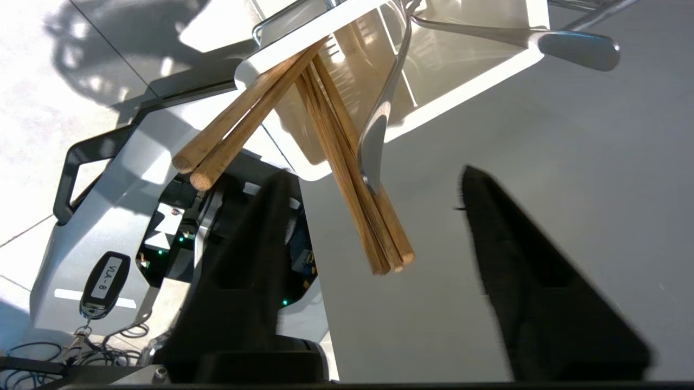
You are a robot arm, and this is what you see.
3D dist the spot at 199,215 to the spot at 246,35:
37.9 cm
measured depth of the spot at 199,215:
68.4 cm
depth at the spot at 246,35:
71.9 cm
